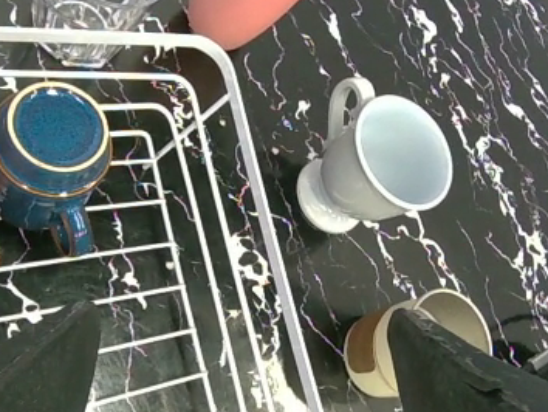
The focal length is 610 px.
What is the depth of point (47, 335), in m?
0.111
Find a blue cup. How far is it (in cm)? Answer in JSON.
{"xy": [48, 133], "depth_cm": 29.9}
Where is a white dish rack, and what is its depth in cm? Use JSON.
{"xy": [164, 161], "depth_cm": 44.3}
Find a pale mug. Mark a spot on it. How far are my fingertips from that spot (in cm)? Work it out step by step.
Where the fingertips would meet: at (243, 315), depth ~ 14.9 cm
Pale mug: at (358, 169), depth ~ 40.8 cm
Ahead = object depth - fingertip depth = 40.8 - 14.9 = 25.9 cm
Right of the fingertips ~ 7.4 cm
Down from the fingertips ~ -6.5 cm
Straight-line distance = sqrt(ahead**2 + right**2 + down**2) = sqrt(25.9**2 + 7.4**2 + (-6.5)**2) = 27.7 cm
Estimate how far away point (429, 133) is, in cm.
44.5
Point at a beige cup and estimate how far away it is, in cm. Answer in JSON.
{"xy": [451, 309], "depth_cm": 43.9}
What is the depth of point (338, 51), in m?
0.557
